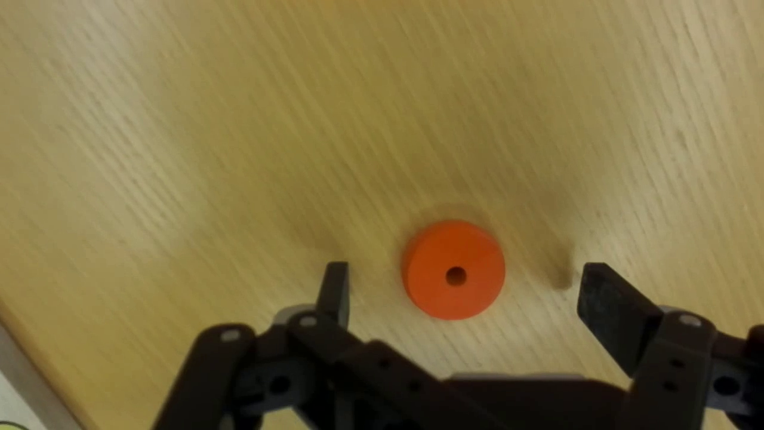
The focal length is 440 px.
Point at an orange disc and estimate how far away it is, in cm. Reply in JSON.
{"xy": [452, 255], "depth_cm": 15.5}
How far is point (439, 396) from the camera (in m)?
0.081
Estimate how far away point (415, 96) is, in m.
0.147
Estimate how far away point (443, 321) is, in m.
0.171
